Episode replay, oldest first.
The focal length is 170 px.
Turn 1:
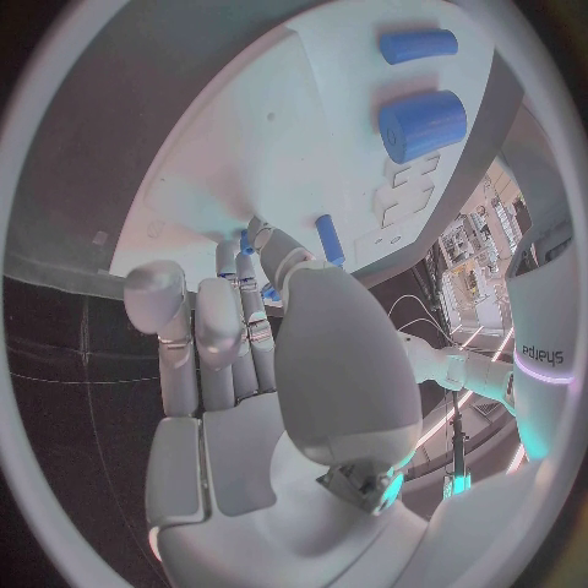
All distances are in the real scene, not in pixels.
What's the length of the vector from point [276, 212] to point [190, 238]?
8.4 cm.
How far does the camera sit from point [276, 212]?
12.9 cm.
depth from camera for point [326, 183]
11.7 cm.
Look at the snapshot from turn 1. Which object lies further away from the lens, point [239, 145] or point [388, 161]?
Point [388, 161].
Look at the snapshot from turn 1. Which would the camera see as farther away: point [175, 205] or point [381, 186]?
Point [381, 186].
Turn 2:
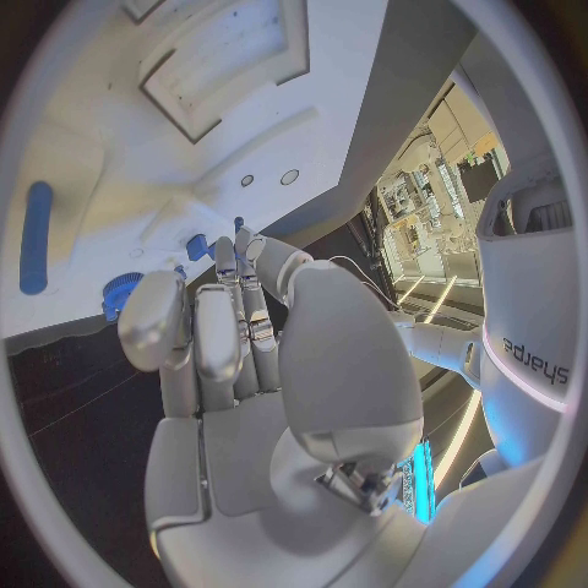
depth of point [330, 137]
13.6 cm.
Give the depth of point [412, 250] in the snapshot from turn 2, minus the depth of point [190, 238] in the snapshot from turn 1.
275.1 cm.
